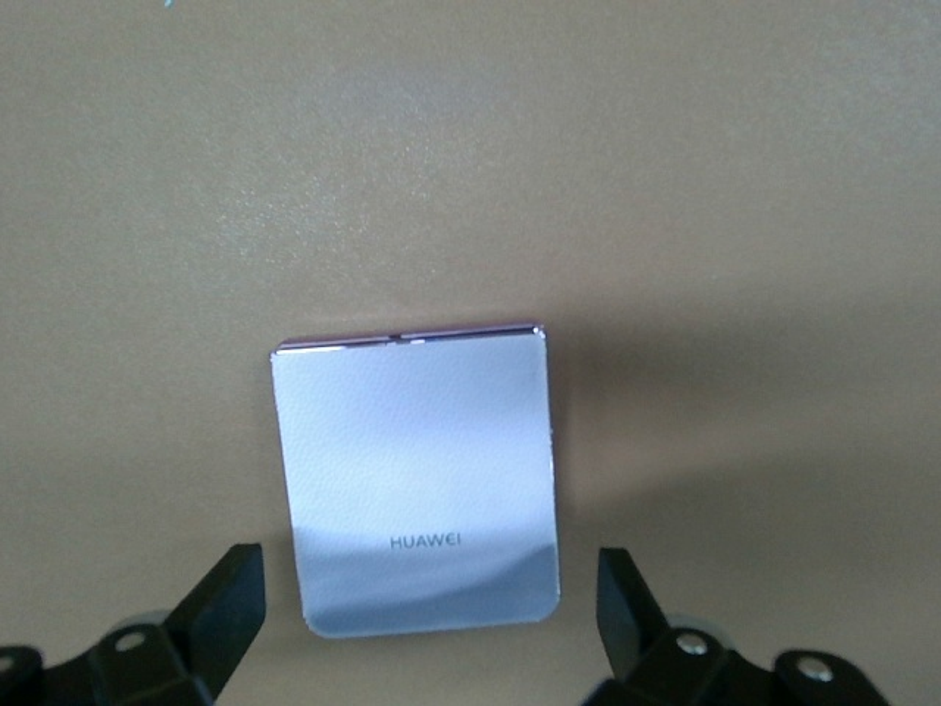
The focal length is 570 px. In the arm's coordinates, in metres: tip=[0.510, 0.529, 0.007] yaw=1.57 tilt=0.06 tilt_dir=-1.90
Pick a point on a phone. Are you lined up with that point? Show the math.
Phone: at (418, 480)
Going straight down, the gripper lands at: (436, 562)
Gap right in the picture ≈ -0.003 m
Gap up in the picture ≈ 0.027 m
Picture right, in the arm's axes = (cos(yaw), sin(yaw)) = (cos(1.57), sin(1.57)) = (0.001, 1.000)
Picture up, in the arm's axes = (-sin(yaw), cos(yaw)) = (-1.000, 0.001)
Move = gap right * picture right + gap up * picture up = -0.003 * (0.001, 1.000) + 0.027 * (-1.000, 0.001) = (-0.027, -0.003) m
Target = tip + move = (0.510, 0.529) + (-0.027, -0.003) = (0.483, 0.526) m
Distance to move = sqrt((-0.027)^2 + (-0.003)^2) = 0.027 m
Lined up (within 0.02 m)? 0.027 >= 0.02, so no
